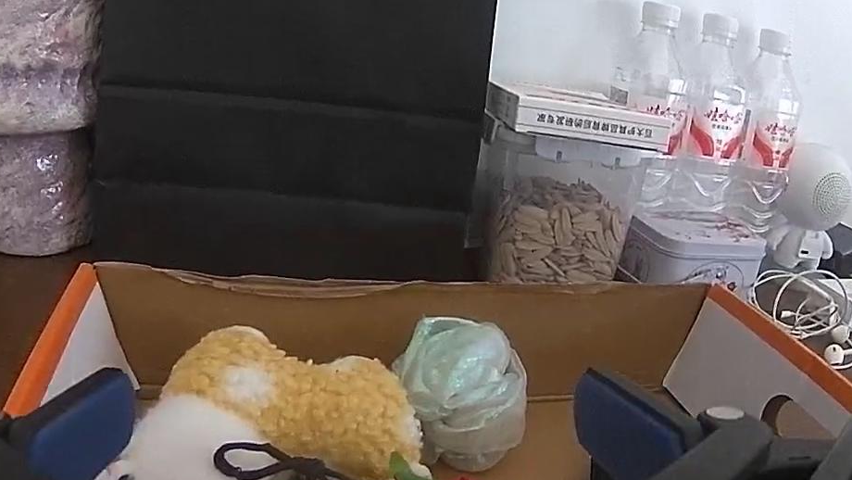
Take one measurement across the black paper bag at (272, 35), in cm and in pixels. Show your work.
Real size ≈ 25.2 cm
Opposite edges: (103, 18), (489, 58)
Apparent size = √((489 - 103)² + (58 - 18)²) = 388 px
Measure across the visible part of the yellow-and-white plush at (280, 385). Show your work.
Real size ≈ 9.7 cm
Opposite edges: (191, 348), (421, 444)
Apparent size = √((421 - 191)² + (444 - 348)²) = 249 px
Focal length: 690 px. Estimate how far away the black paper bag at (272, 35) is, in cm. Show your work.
Distance from the camera = focal length × real size / apparent size = 690 × 25.2 / 388 = 44.8 cm
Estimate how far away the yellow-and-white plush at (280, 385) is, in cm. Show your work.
Distance from the camera = focal length × real size / apparent size = 690 × 9.7 / 249 = 26.9 cm
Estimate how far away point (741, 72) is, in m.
0.53
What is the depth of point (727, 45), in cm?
52.4
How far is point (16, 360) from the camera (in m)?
0.34
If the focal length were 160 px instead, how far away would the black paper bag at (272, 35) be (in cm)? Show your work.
Distance from the camera = focal length × real size / apparent size = 160 × 25.2 / 388 = 10.4 cm
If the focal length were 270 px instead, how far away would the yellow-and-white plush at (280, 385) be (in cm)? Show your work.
Distance from the camera = focal length × real size / apparent size = 270 × 9.7 / 249 = 10.5 cm
